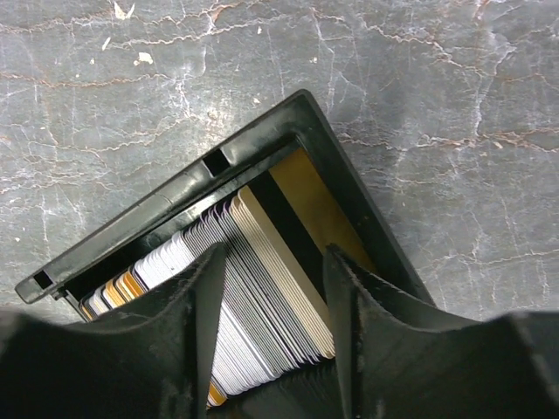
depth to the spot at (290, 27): 16.4 cm
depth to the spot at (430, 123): 16.5 cm
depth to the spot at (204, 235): 15.4 cm
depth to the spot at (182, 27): 17.3 cm
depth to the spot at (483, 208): 17.2 cm
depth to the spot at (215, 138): 18.7 cm
